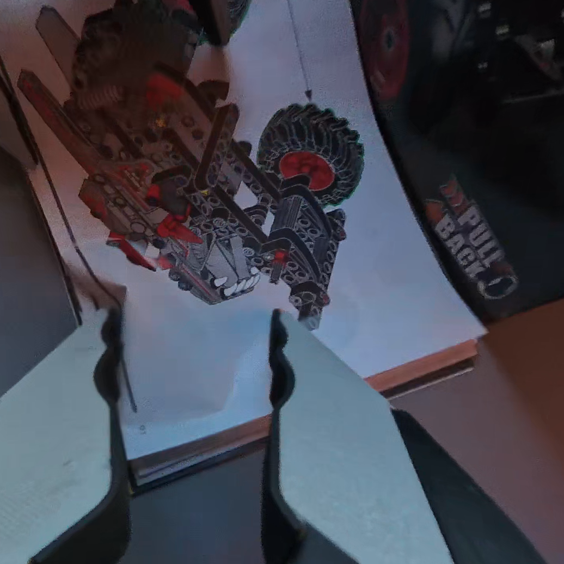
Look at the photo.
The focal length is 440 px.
### Calculate the distance from the dark set box at pixel (x=521, y=59) to pixel (x=540, y=399). Give it in centimeters. Just the number.
10.7

### What's the camera-distance offset of pixel (x=381, y=259) beyond the dark set box at pixel (x=521, y=59)? Give it in centimeters. Just the number.
4.2

### Is pixel (x=76, y=48) more distant from the camera than 8 cm? Return a boolean.
true

### Work out how far the open instruction booklet at pixel (x=238, y=341) is from the camera's viewpoint. Give it in centimeters. Just the number.
15.2

### Assess if pixel (x=403, y=435) is at a larger distance from the camera than pixel (x=208, y=198). Return a boolean.
false

### what is distance between the open instruction booklet at pixel (x=238, y=341) and pixel (x=208, y=198)
Give it in centimeters. Just the number.
5.2

